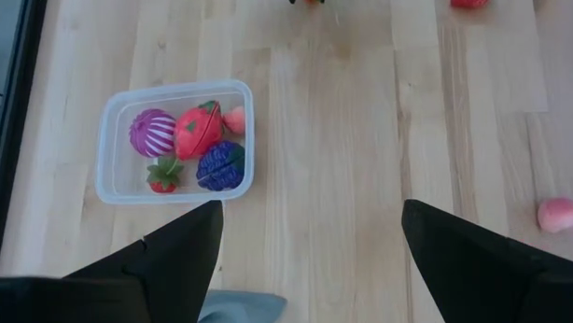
By my estimate, the magenta striped fruit near (152,133) is 326 mm from the camera.
The depth of the small berry near (162,175) is 324 mm.
The camera is separated from the red-pink fruit near (199,130) by 310 mm.
Of the two, the dark blue-purple fruit near (220,165) and the point at (481,271), the farther is the dark blue-purple fruit near (220,165).
From the red-pink fruit near (199,130) to the dark blue-purple fruit near (220,165) it is 46 mm.
The camera is separated from the point at (510,208) by 280 mm.
The point at (413,241) lies at roughly 99 mm from the camera.
The camera sees the point at (228,231) at a depth of 330 mm.
